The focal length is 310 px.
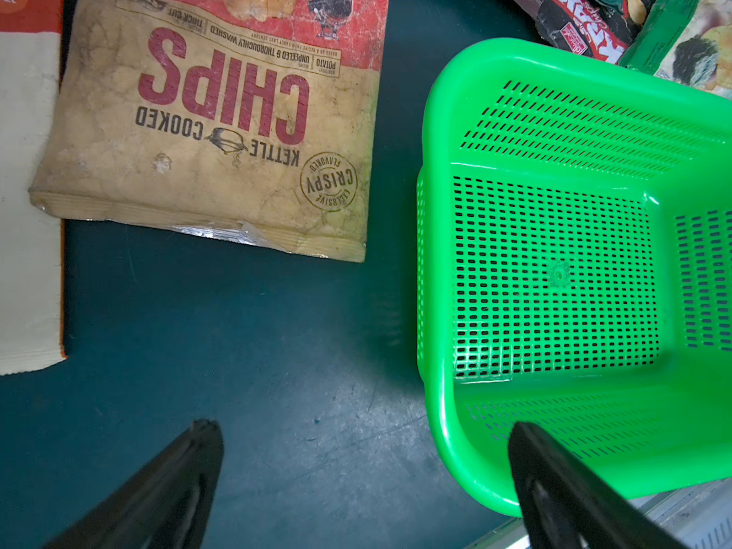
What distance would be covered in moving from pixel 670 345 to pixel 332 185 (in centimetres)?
38.7

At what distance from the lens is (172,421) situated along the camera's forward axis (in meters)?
0.21

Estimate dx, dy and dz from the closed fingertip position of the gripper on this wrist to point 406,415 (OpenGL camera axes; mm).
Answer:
(33, -59, -157)

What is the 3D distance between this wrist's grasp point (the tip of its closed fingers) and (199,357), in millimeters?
165

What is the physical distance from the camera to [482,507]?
0.27 m

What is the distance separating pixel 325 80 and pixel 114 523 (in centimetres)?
25.8

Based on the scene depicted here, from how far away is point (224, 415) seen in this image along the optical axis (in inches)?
8.54

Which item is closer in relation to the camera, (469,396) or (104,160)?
(104,160)

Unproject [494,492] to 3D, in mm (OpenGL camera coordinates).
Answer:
(66, -104, -159)

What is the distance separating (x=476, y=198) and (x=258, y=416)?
244 millimetres

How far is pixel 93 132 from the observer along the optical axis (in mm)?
192

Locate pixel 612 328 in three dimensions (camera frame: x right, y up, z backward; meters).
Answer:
(0.247, -0.050, -0.308)

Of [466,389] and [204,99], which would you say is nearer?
[204,99]

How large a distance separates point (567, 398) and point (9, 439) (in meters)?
0.40

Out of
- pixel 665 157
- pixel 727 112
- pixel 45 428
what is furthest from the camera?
pixel 665 157

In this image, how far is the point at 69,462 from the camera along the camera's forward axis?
0.19 m

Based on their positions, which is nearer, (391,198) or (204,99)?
(204,99)

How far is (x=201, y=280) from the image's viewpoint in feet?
0.71

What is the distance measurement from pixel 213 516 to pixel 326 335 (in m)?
0.14

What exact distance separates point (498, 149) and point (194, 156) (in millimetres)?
239

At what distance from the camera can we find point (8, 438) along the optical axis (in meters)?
0.18

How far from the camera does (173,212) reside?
20.5cm

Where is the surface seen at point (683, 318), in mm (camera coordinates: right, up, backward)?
(334, -43, -322)

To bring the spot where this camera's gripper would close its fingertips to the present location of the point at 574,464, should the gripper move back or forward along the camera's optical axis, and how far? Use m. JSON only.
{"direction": "back", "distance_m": 0.022}

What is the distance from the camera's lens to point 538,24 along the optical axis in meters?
0.30

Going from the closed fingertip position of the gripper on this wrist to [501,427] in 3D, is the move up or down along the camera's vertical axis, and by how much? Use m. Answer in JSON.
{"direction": "down", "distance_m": 0.054}

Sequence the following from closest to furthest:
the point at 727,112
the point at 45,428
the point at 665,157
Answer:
the point at 45,428
the point at 727,112
the point at 665,157
